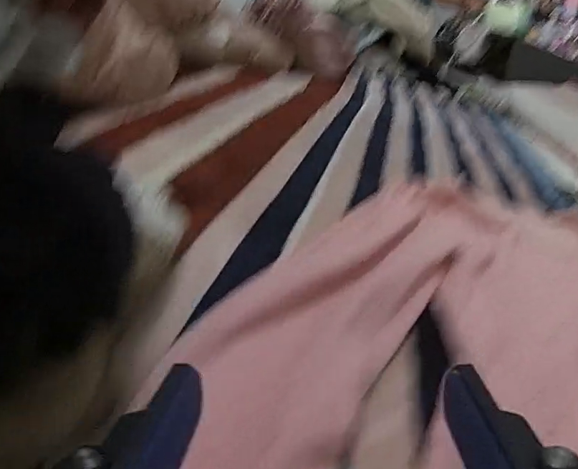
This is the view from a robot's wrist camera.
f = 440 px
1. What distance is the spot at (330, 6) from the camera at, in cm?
165.1 cm
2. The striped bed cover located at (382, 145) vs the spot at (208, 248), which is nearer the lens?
The spot at (208, 248)
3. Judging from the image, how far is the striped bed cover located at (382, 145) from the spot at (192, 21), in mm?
547 mm
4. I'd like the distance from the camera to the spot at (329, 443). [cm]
19.4 cm
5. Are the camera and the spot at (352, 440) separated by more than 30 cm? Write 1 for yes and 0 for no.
0
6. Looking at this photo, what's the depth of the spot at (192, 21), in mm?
896 mm
